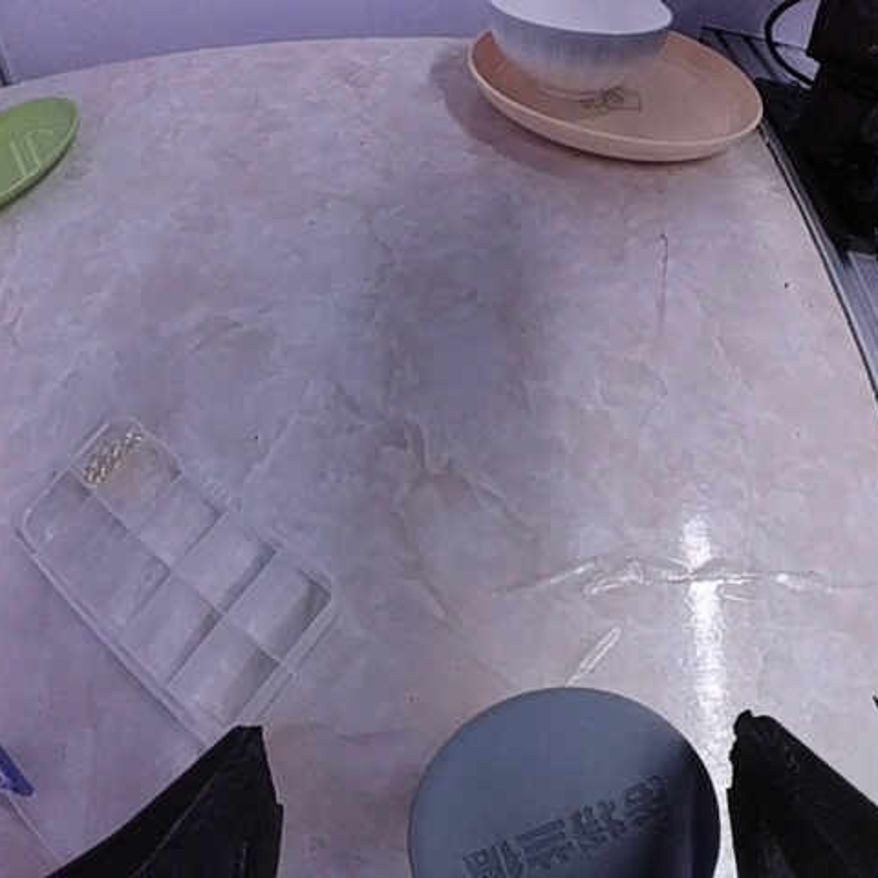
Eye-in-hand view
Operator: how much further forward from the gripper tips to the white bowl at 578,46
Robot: 33.0 cm
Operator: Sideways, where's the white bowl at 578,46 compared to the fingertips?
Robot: 5.0 cm right
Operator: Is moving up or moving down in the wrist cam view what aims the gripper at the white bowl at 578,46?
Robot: Up
